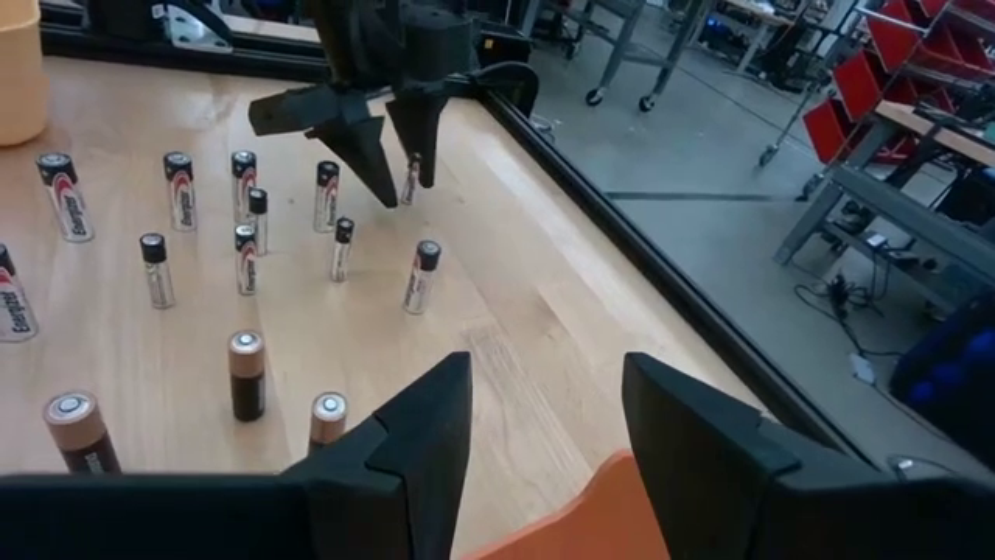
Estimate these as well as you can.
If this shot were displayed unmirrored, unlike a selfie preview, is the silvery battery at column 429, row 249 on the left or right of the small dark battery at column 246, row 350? right
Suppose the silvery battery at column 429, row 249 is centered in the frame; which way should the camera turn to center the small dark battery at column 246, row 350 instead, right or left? left
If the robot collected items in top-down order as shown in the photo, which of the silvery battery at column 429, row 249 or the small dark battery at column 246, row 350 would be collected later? the small dark battery
